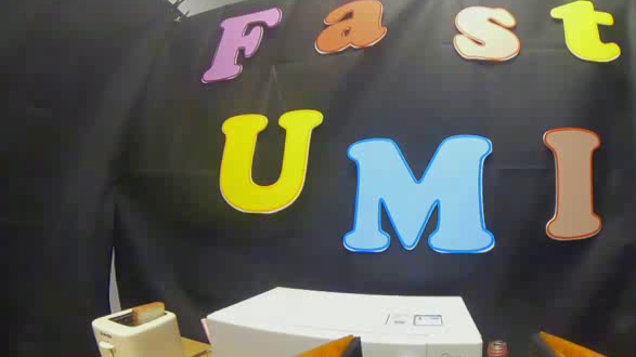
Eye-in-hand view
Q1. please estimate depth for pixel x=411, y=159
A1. 81.0 cm.

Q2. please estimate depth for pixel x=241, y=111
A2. 103.7 cm.

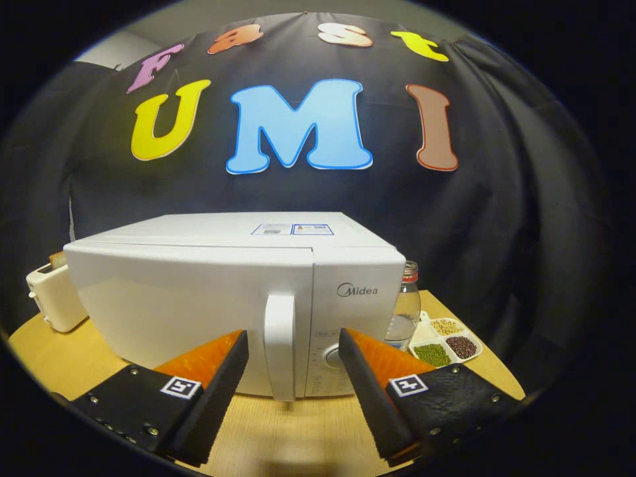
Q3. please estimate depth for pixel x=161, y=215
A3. 50.2 cm.

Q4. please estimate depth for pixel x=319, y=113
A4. 44.5 cm.

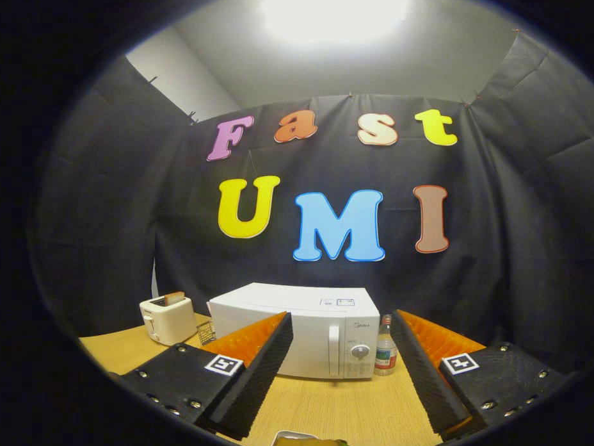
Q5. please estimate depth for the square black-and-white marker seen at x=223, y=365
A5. 6.9 cm.

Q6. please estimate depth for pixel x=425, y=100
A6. 80.8 cm.

